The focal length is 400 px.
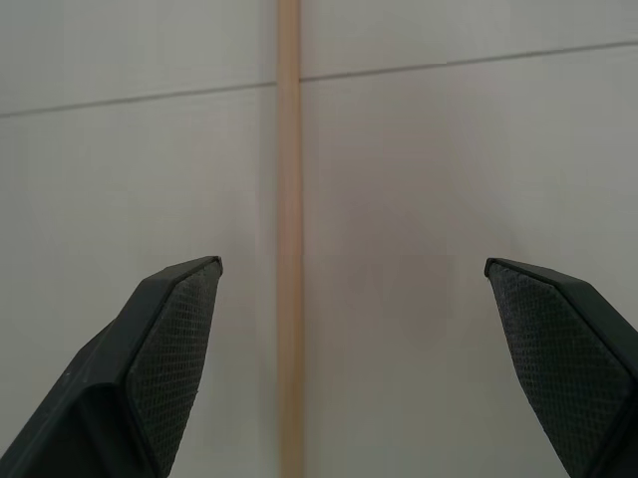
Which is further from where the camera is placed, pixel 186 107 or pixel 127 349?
pixel 186 107

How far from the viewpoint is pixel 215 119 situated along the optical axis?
14.4cm

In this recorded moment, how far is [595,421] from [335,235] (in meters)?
0.079

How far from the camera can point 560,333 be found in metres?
0.071

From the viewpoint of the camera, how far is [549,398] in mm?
74

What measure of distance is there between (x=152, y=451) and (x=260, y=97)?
0.390 ft

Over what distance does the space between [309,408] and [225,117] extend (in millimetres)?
103

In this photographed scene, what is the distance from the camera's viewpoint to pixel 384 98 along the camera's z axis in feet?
0.450

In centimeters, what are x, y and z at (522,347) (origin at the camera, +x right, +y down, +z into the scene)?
(4.4, 2.3, 8.4)

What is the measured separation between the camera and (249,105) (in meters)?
0.143

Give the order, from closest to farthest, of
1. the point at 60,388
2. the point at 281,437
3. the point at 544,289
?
the point at 60,388, the point at 544,289, the point at 281,437

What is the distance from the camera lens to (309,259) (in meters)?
0.123

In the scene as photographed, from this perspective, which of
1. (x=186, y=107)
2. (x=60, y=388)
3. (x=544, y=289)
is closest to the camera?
(x=60, y=388)

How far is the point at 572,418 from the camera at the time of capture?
0.067 metres

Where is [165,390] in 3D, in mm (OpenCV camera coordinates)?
(-26, 26, 67)

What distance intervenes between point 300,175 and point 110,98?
87 mm

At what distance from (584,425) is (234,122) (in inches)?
5.13

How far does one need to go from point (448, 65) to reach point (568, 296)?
0.099m

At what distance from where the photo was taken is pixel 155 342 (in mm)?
64

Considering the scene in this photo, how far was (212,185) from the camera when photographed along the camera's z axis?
0.136 m

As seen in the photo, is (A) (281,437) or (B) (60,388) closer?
(B) (60,388)

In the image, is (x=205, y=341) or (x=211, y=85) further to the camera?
(x=211, y=85)

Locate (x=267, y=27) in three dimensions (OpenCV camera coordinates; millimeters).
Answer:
(-20, -81, 149)
